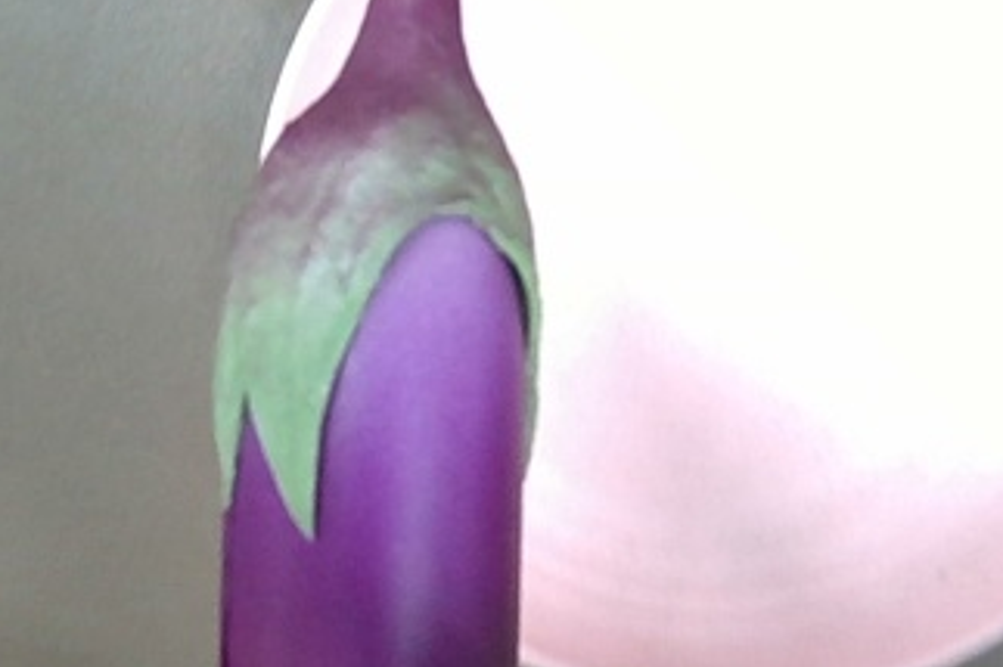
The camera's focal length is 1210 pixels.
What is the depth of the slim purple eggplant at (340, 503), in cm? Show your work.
True span ≈ 3.2 cm
Endpoints: (229, 497), (520, 514)
Apparent span = sqrt((520 - 229)^2 + (514 - 497)^2) = 291 px
Depth = focal length * true span / apparent span = 1210 * 3.2 / 291 = 13.3 cm
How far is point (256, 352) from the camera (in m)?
0.129
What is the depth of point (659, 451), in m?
0.265
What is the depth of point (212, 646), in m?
0.292
